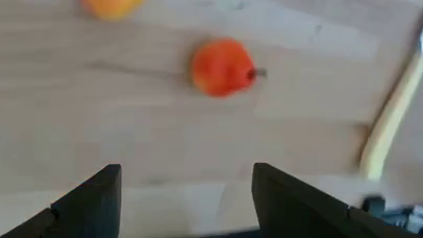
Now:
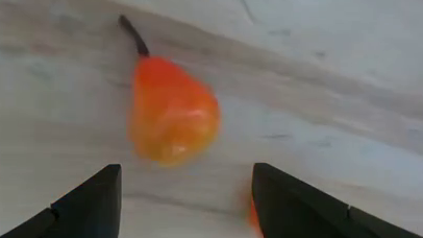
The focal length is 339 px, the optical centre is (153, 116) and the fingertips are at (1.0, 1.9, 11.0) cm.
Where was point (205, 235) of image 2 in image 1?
[160, 100]
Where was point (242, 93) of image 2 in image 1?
out of view
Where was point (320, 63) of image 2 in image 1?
out of view
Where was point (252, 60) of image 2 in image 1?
out of view
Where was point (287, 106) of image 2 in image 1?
out of view
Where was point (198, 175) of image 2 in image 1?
[143, 41]
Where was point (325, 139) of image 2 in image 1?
[238, 3]
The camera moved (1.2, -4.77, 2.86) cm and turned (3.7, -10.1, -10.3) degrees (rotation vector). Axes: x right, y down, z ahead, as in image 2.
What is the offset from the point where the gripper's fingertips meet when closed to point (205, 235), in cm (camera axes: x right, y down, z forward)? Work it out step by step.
Same point in image 1: (160, 100)
Lens distortion: small
Corrected for the turn = (160, 100) rotated by (-3.7, 10.1, 10.3) degrees = (221, 129)
Shift in y = 129 - 235 = -106 px
Pixels from centre = 129 - 116 = 13 px
Depth = (focal length * move down - pixels from centre * move ahead) / shift = (339 * (-4.77) - 13 * 2.86) / (-106) = (-1617.03 - 37.18) / (-106) = -1654.21 / (-106) = 15.6 cm
Right of the camera = (x - centre x) * depth / focal length = (205 - 153) * 15.6 / 339 = 2.4 cm
Down from the camera = (y - centre y) * depth / focal length = (235 - 116) * 15.6 / 339 = 5.5 cm
From the fingertips = (right, down, depth) - fingertips = (2.4, 5.5, 15.6) - (1.0, 1.9, 11.0) = (1.4, 3.6, 4.6) cm
Between the fingers? no
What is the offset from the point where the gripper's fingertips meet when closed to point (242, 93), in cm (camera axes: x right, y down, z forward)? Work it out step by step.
Same point in image 1: out of view, so can't triangulate
Depth ≈ 13.0 cm
Right of the camera = (x - centre x) * depth / focal length = (242 - 153) * 13.0 / 339 = 3.4 cm
Down from the camera = (y - centre y) * depth / focal length = (93 - 116) * 13.0 / 339 = -0.9 cm
From the fingertips = (right, down, depth) - fingertips = (3.4, -0.9, 13.0) - (1.0, 1.9, 11.0) = (2.4, -2.8, 2.0) cm
Between the fingers? no
